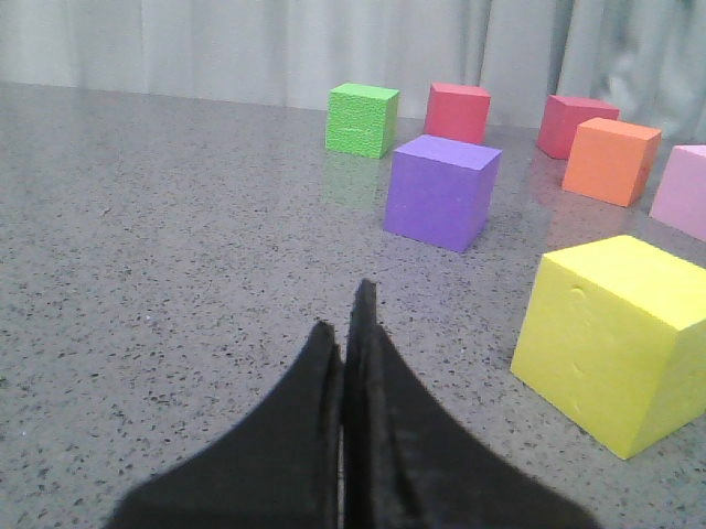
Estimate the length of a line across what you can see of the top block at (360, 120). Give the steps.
Real size ≈ 7.1 cm
Edge pixels: (357, 153), (365, 85)
Size in the image = √((365 − 357)² + (153 − 85)²) = 68 px
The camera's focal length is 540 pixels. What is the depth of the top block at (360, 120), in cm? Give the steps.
Depth = focal length × real size ÷ size in the image = 540 × 7.1 ÷ 68 = 56.4 cm
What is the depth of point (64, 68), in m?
0.707
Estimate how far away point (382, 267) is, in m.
0.338
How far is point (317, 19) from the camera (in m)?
0.696
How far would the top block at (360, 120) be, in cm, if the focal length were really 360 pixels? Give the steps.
Depth = focal length × real size ÷ size in the image = 360 × 7.1 ÷ 68 = 37.6 cm
